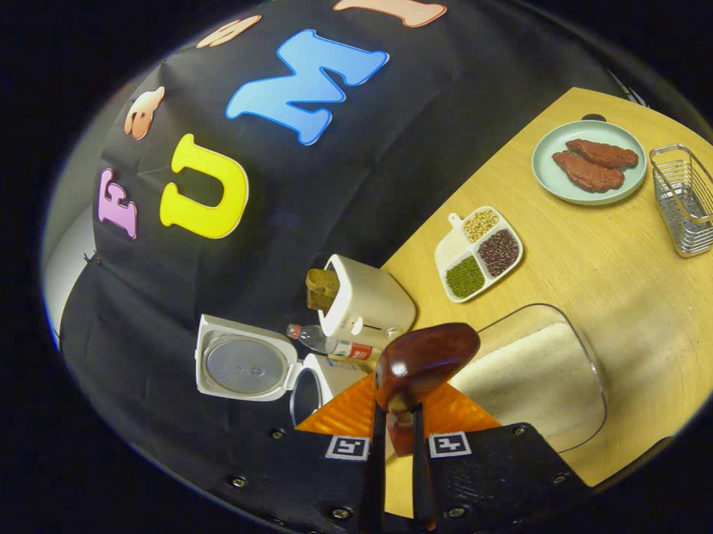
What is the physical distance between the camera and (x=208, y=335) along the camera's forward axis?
35.2 cm

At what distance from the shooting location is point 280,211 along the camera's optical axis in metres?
0.596

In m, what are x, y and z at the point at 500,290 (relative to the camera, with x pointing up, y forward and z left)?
(-0.040, 0.314, -0.220)

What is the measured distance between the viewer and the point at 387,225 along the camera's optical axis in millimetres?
637

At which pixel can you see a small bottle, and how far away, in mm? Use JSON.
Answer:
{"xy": [331, 345], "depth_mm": 448}

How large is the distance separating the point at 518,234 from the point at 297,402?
0.622 m

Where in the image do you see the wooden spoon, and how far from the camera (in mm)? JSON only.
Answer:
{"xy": [424, 363], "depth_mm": 69}

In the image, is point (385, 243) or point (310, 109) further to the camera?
point (385, 243)

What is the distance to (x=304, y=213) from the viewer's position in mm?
607

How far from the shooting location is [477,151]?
47.6 cm

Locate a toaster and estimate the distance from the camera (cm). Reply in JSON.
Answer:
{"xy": [365, 304], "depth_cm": 39.8}

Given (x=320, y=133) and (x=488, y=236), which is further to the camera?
(x=320, y=133)

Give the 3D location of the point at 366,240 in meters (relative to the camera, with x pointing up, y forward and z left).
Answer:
(0.085, 0.670, -0.027)

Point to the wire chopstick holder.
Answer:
[688, 200]

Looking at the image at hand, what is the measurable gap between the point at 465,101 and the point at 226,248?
0.789 m

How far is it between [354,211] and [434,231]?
213 mm

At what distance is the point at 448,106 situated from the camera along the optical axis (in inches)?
15.80

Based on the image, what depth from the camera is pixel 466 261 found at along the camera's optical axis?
1.279 feet

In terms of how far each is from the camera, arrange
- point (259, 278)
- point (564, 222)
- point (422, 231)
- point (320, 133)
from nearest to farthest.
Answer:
point (564, 222) → point (320, 133) → point (422, 231) → point (259, 278)

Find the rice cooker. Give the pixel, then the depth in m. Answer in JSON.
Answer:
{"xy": [249, 367], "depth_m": 0.435}

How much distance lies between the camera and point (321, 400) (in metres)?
0.359

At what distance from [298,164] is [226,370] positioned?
1.782 ft
